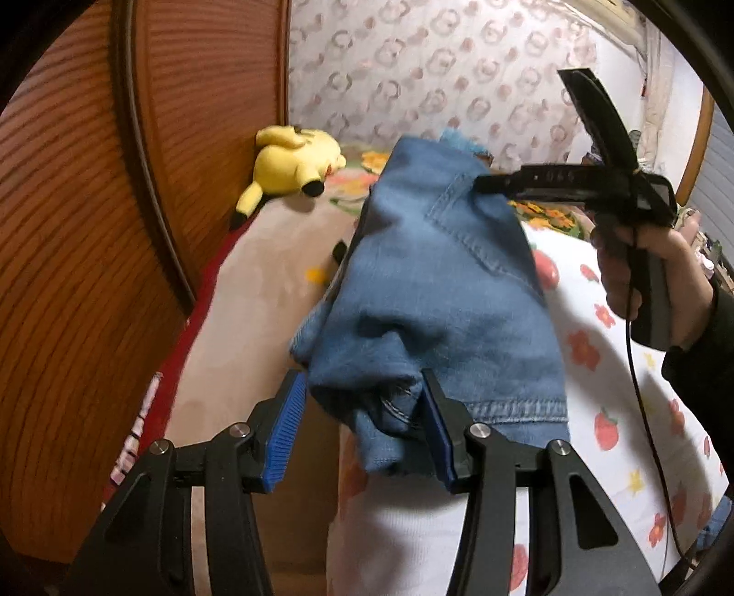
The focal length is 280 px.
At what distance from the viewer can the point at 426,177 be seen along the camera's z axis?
0.213m

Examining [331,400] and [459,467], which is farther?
[331,400]

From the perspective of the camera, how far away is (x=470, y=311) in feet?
0.416

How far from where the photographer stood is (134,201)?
0.361 metres

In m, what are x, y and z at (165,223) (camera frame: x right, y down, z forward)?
(-0.363, -0.158, 0.425)

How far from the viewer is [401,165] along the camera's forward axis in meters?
0.226

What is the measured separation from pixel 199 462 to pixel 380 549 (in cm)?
9.5

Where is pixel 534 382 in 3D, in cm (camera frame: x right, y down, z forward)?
(8.2, 3.5, 11.2)

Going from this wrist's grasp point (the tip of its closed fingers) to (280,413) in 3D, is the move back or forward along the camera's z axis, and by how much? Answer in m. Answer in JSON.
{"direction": "back", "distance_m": 0.045}

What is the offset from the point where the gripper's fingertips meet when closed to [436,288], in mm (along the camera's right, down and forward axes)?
(39, -45, 7)

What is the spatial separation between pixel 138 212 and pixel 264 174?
1.299 ft

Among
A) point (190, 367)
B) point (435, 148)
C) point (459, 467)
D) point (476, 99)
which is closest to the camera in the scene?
point (459, 467)

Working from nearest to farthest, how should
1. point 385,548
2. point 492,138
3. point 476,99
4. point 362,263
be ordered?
point 385,548, point 362,263, point 476,99, point 492,138

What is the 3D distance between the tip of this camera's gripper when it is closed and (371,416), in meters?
0.021

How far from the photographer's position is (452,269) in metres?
0.150

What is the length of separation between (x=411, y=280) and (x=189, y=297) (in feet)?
1.951

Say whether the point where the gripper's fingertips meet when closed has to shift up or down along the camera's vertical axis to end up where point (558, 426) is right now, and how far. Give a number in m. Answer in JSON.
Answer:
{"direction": "down", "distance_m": 0.020}

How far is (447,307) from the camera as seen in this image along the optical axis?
128 millimetres

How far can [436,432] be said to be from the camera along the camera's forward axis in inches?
3.15

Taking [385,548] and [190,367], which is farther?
[190,367]

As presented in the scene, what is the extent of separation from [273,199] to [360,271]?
27.32 inches

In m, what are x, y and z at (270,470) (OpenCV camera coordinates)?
(-0.024, 0.044, 0.065)

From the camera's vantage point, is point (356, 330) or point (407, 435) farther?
point (356, 330)

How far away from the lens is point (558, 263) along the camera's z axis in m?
0.263

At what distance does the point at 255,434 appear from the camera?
7.4 cm

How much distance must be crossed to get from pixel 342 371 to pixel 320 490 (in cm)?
27.1

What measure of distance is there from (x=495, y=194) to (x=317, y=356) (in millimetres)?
198
